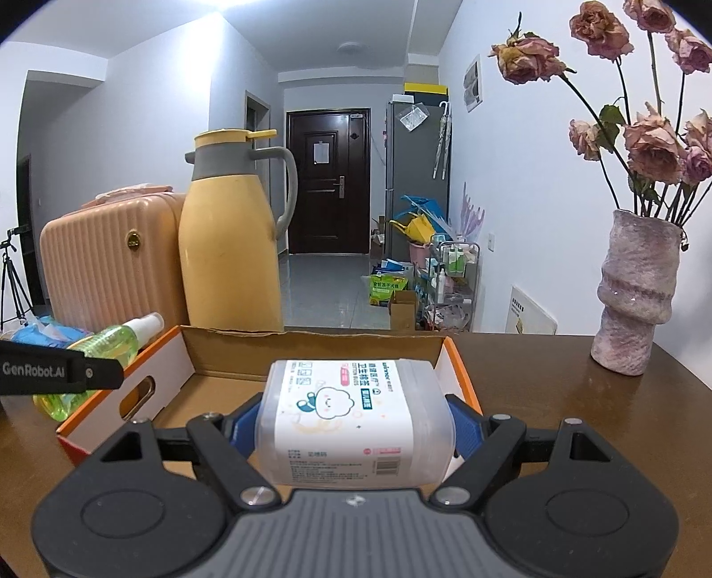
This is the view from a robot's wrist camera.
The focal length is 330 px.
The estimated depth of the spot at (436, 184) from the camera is 269.2 cm.
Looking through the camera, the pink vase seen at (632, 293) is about 34.5 cm away.
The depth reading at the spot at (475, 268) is 188.5 cm.
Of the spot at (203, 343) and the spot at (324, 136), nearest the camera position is the spot at (203, 343).
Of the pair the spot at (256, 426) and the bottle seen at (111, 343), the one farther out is the bottle seen at (111, 343).
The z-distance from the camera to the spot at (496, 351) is 47.5 cm.
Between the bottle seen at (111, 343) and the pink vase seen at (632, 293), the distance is 57.5 cm.
